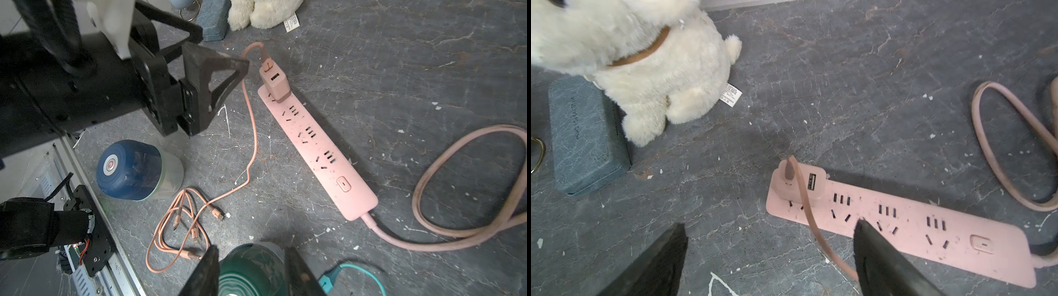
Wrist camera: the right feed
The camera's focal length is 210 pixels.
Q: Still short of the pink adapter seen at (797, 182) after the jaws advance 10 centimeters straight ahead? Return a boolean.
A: False
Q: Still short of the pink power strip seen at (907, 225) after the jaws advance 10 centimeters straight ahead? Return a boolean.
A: False
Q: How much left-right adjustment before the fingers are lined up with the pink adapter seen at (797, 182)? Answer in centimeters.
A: Right: 2.4 centimeters
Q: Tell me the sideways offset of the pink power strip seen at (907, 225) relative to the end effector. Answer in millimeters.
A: Right: 128 millimeters
